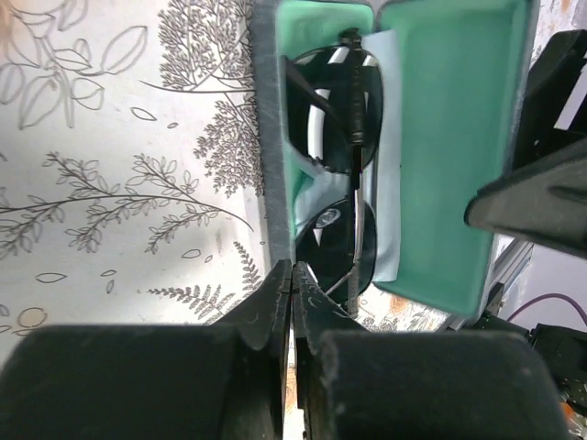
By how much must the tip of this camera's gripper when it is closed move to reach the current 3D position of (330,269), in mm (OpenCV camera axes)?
(20, 4, 35)

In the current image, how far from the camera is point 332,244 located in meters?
0.180

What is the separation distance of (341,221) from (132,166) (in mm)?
98

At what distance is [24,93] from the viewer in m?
0.099

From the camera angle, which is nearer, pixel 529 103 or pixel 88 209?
pixel 88 209

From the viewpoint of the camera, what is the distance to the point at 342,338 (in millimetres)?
33

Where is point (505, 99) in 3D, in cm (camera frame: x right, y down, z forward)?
(9.0, -5.3, 15.1)

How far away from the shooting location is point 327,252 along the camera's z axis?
18.1cm

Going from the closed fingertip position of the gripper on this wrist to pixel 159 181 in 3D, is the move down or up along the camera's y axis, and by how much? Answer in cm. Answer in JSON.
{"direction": "up", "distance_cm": 3.5}

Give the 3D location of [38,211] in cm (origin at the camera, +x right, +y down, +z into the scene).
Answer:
(-7.9, -0.4, 10.9)

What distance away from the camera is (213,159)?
0.148m

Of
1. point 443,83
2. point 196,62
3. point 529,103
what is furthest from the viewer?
point 529,103

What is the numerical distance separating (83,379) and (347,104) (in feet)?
0.501

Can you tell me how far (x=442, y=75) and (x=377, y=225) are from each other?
0.258ft

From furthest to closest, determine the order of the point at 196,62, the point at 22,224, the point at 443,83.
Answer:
the point at 443,83 → the point at 196,62 → the point at 22,224

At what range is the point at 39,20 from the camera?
9.8 cm

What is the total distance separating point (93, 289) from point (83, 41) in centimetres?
8.1

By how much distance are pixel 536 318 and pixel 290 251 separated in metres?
0.817

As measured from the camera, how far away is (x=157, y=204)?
0.446ft

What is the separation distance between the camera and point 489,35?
148 millimetres

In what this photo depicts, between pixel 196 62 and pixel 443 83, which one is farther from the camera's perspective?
pixel 443 83

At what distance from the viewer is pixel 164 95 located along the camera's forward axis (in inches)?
5.00

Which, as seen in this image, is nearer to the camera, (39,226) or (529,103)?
(39,226)

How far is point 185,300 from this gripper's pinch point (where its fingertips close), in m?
0.049

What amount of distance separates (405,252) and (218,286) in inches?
4.25

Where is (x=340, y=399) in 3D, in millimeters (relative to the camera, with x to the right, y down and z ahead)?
(4, 15, 30)

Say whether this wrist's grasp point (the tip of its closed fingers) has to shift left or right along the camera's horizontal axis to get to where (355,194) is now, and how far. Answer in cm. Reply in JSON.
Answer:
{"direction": "right", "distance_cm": 3.1}
